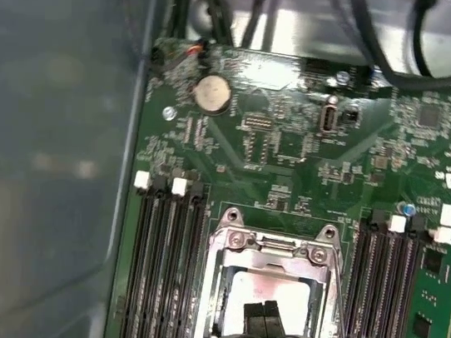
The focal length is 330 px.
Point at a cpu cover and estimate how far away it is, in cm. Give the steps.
Pixel: (270, 249)
Endpoints: (203, 278), (341, 281)
Apparent span = sqrt((341 - 203)**2 + (281 - 278)**2) = 138 px
Real span ~ 7.8 cm
Distance = focal length * real span / apparent span = 330 * 7.8 / 138 = 18.7 cm
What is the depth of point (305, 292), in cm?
18.0
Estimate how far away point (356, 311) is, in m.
0.184
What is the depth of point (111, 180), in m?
0.176
